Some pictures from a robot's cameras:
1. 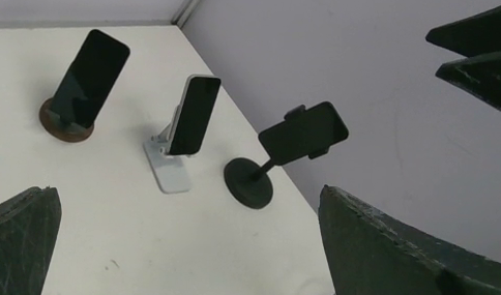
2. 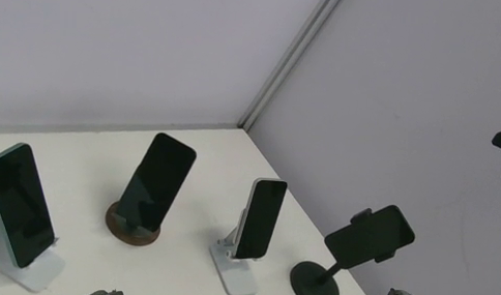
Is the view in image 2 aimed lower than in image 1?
no
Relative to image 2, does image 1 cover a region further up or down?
down
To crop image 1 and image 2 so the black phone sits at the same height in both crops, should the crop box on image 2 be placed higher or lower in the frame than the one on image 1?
lower
